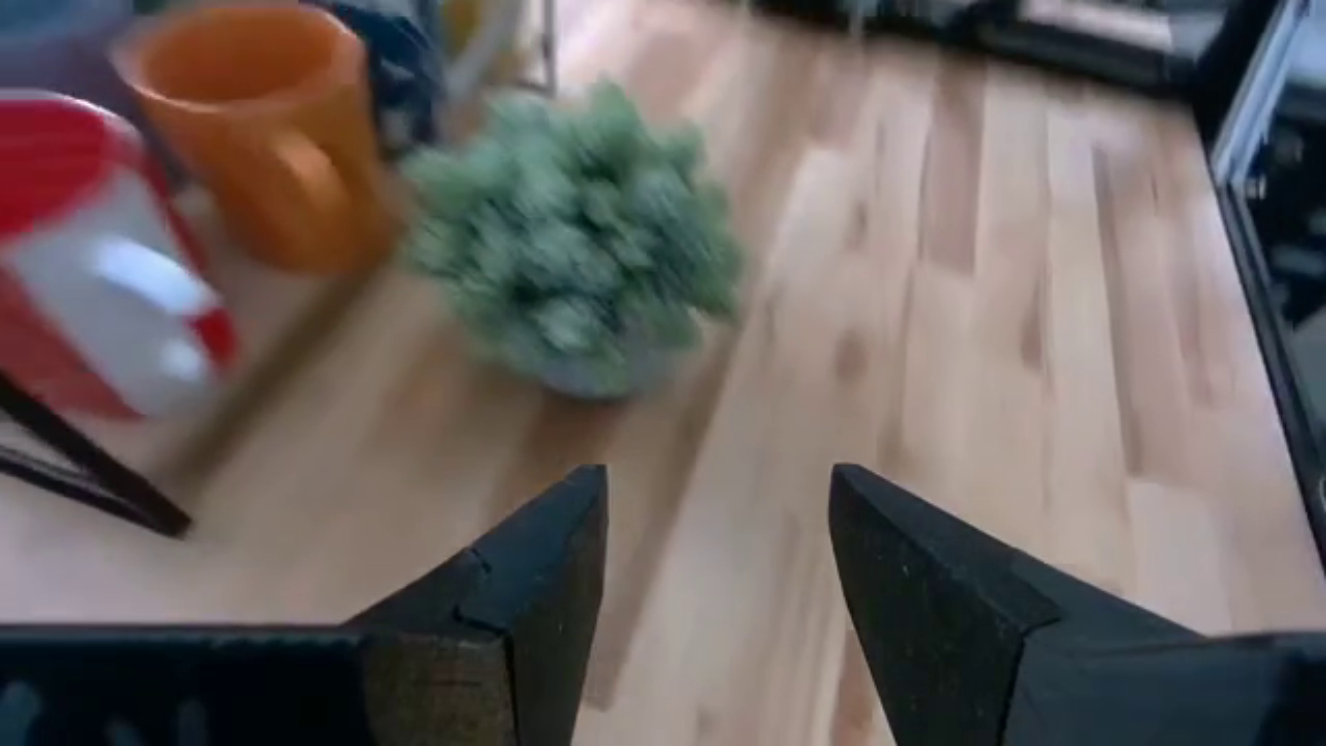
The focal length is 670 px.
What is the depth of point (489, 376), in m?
0.361
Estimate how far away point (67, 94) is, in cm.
28.6
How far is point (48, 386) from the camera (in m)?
0.238
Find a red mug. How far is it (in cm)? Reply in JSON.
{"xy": [85, 270], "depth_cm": 21.1}
